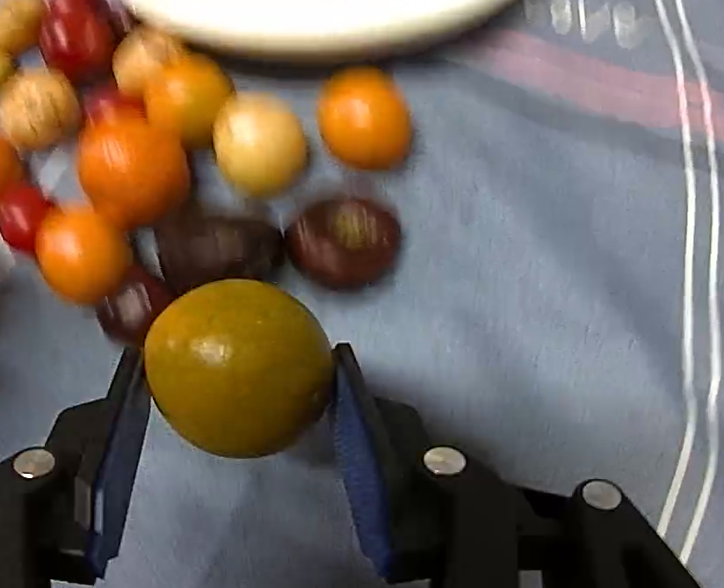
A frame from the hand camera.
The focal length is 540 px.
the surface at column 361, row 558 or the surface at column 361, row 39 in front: the surface at column 361, row 558
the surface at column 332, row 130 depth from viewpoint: 206 millimeters
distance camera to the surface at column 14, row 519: 59 millimeters
